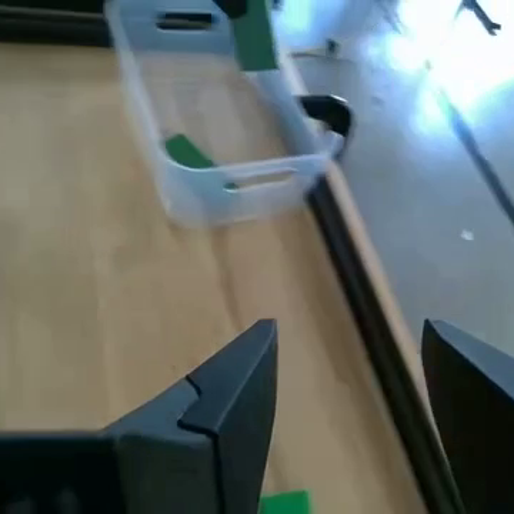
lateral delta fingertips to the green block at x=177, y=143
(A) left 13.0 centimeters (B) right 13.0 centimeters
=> A
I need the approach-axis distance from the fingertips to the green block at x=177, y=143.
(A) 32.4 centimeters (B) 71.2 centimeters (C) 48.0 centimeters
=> A
